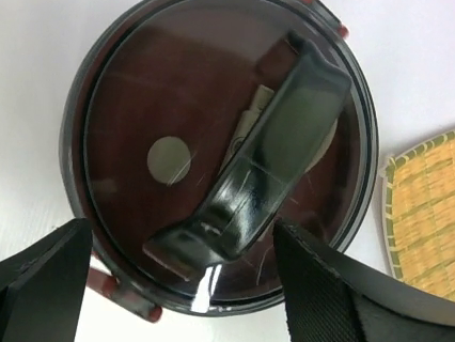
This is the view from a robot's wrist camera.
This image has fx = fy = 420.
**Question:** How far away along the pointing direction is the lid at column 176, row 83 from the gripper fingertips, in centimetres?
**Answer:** 7.0 cm

